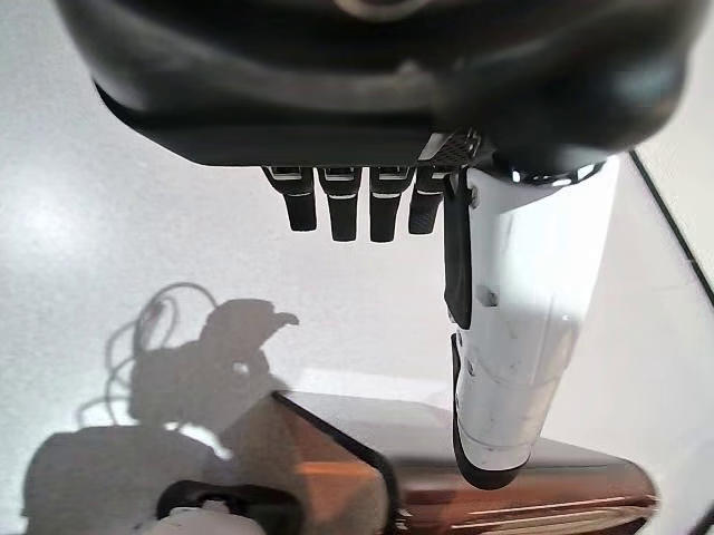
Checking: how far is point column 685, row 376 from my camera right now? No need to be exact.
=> approx. 102 cm
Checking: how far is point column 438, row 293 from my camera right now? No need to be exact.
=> approx. 72 cm
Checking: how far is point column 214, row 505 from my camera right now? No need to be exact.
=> approx. 42 cm
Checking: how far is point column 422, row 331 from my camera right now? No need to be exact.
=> approx. 67 cm
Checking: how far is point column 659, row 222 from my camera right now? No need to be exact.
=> approx. 128 cm
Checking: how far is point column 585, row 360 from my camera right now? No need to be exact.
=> approx. 86 cm
